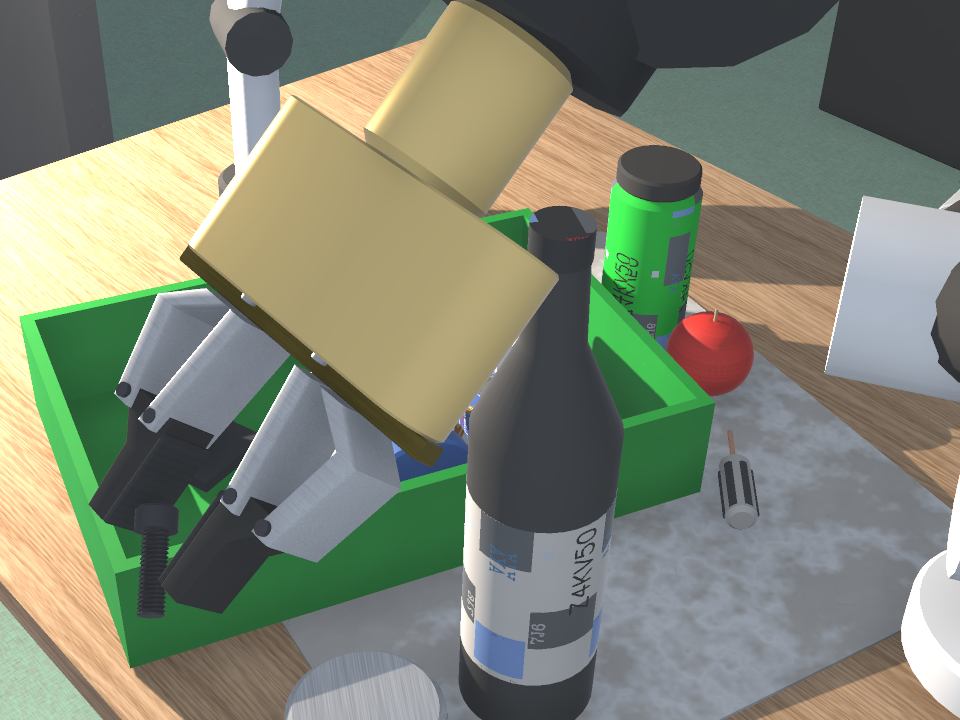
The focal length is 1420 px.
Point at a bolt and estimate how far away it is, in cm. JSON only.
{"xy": [154, 554], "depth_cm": 40.0}
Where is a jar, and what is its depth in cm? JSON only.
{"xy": [653, 235], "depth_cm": 98.4}
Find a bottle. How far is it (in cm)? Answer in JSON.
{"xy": [540, 500], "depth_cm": 67.3}
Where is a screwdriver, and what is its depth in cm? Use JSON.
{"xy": [737, 489], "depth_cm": 91.1}
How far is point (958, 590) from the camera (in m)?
0.83
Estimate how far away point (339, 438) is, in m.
0.37
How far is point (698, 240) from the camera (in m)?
1.20
